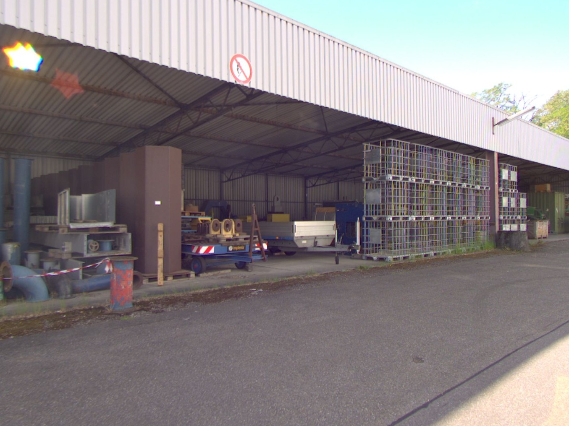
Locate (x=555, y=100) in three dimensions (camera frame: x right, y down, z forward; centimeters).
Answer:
(3372, -1363, 5433)

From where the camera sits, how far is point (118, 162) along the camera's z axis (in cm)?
935

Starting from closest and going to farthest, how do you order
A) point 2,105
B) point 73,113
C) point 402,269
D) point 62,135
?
point 402,269
point 2,105
point 73,113
point 62,135

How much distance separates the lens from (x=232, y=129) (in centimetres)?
1778

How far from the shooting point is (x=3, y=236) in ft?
26.3

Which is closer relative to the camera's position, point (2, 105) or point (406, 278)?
point (406, 278)

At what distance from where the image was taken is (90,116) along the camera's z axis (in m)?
14.5

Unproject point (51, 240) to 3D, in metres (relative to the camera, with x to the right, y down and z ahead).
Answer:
(-5.19, 0.59, 8.97)

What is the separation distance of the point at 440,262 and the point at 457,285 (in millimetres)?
3720

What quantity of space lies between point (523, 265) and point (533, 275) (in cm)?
199

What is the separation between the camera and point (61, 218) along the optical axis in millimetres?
9041

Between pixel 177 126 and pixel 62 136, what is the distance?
468 centimetres

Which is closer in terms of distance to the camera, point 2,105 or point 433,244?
point 2,105

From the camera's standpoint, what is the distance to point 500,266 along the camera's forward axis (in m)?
11.7

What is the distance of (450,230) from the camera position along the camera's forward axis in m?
15.9

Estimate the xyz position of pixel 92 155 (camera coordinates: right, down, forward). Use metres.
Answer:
(-9.45, -2.71, 19.86)

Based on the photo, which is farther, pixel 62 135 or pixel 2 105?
pixel 62 135

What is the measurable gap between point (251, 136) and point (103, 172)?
393 inches

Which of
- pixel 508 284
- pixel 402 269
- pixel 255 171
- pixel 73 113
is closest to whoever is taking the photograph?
pixel 508 284

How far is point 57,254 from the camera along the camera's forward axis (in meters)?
7.95

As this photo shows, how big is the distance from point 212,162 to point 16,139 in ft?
33.8

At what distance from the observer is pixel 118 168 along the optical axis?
30.8 ft

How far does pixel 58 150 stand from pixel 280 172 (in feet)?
46.8
